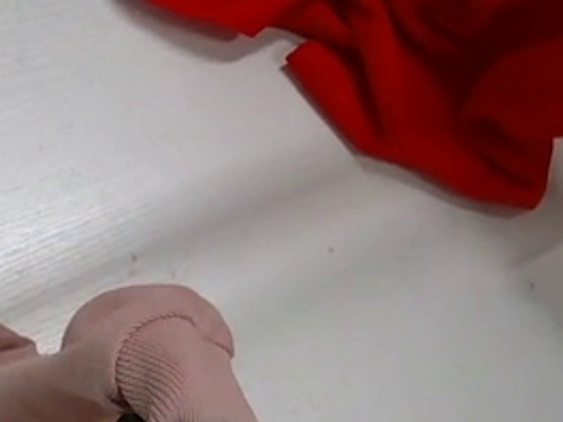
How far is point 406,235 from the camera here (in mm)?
440

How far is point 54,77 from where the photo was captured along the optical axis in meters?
0.383

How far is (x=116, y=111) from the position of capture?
391 millimetres

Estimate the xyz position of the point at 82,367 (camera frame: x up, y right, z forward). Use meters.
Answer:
(-0.029, -0.038, 0.152)

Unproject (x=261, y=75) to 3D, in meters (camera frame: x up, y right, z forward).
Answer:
(0.067, -0.012, 0.439)

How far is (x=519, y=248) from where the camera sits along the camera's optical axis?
1.556 ft

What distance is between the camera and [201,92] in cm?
41.8

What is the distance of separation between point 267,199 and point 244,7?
0.098 meters

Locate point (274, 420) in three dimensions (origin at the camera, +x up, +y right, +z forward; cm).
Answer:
(-9.2, -0.3, 36.0)

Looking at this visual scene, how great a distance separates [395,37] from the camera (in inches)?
18.02

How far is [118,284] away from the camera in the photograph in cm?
35.4

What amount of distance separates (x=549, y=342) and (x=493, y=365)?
0.142 ft

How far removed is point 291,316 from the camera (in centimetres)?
38.7

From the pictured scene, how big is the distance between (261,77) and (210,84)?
0.030 m

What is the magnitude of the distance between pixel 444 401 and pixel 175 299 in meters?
0.277

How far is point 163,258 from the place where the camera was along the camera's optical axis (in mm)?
369
